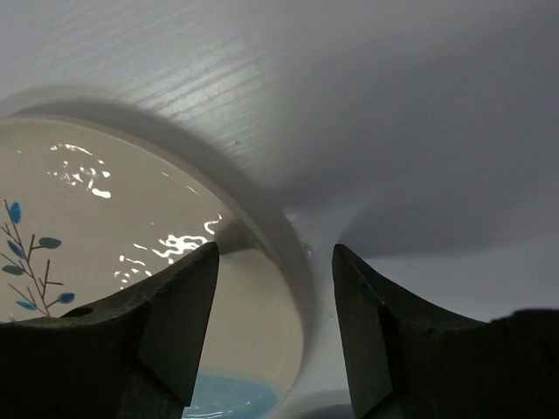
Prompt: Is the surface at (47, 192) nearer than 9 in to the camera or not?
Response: Yes.

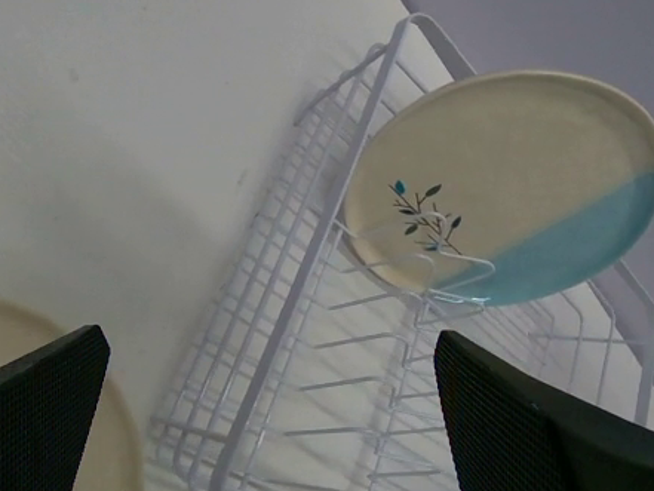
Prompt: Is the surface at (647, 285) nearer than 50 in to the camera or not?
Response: Yes.

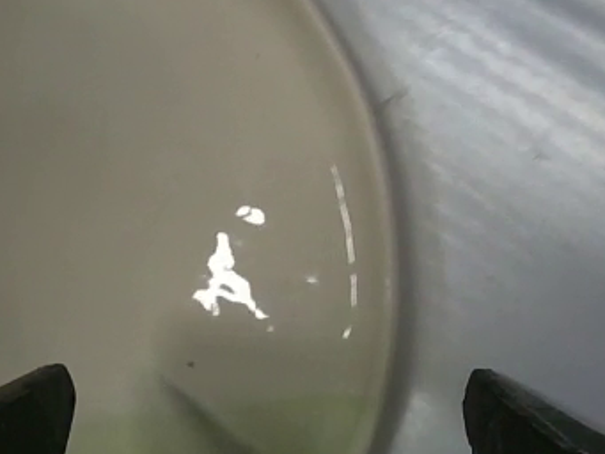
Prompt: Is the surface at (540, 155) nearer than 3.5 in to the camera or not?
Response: No.

